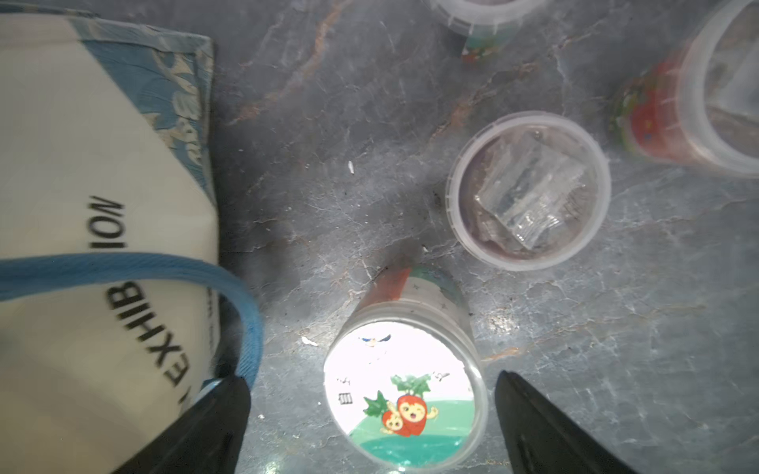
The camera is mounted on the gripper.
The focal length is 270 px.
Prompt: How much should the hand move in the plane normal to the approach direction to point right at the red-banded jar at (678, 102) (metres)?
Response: 0.124 m right; 0.085 m up

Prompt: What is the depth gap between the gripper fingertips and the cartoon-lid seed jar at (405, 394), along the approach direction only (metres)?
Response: 0.022 m

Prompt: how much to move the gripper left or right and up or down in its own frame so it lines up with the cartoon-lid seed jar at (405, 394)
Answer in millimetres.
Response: 16 mm right; 35 mm down

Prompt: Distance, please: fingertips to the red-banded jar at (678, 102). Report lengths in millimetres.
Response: 161 mm

